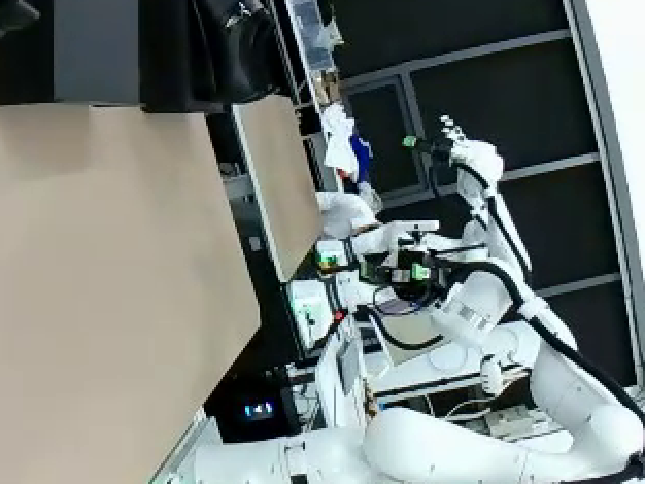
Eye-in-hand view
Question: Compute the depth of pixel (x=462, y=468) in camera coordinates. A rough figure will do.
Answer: 105 centimeters

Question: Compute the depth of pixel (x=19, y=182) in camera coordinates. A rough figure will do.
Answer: 61 centimeters

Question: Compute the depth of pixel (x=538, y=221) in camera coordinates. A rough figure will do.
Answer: 457 centimeters

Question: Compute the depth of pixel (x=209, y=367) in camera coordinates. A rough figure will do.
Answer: 98 centimeters

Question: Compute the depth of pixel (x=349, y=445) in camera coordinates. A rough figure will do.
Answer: 111 centimeters

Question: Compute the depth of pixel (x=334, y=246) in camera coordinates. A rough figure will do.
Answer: 290 centimeters

